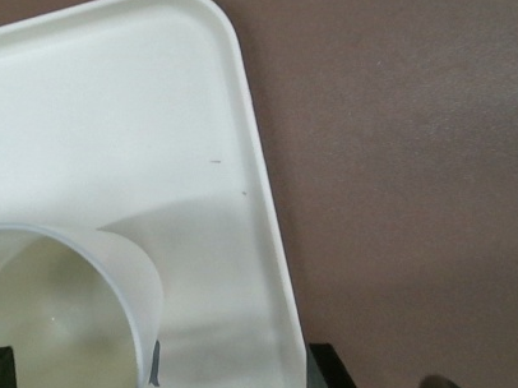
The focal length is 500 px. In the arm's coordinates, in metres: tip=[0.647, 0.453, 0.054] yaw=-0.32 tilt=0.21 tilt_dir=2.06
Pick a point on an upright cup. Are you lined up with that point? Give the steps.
Upright cup: at (24, 331)
Where the gripper would land: (185, 314)
Gap right in the picture ≈ -0.067 m
Gap up in the picture ≈ -0.005 m
Picture right, in the arm's axes = (cos(yaw), sin(yaw)) = (cos(-0.32), sin(-0.32)) = (0.949, -0.315)
Picture up, in the arm's axes = (-sin(yaw), cos(yaw)) = (0.315, 0.949)
Move = gap right * picture right + gap up * picture up = -0.067 * (0.949, -0.315) + (-0.005) * (0.315, 0.949) = (-0.065, 0.016) m
Goal = tip + move = (0.647, 0.453) + (-0.065, 0.016) = (0.582, 0.469) m
Distance to move = sqrt((-0.065)^2 + 0.016^2) = 0.067 m
Lined up (within 0.02 m)? 0.067 >= 0.02, so no
